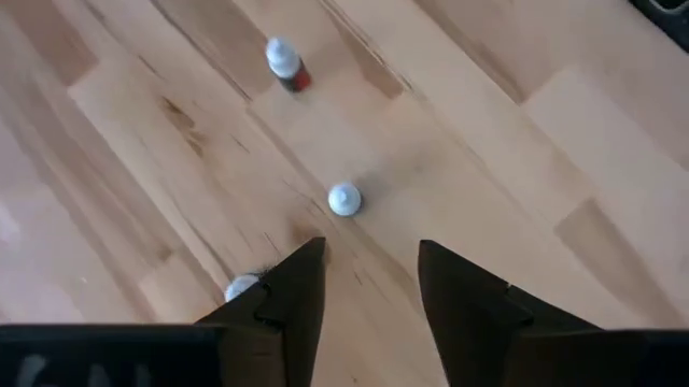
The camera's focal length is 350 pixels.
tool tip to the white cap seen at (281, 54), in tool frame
0.047 m to the left, 0.064 m up, 0.113 m forward
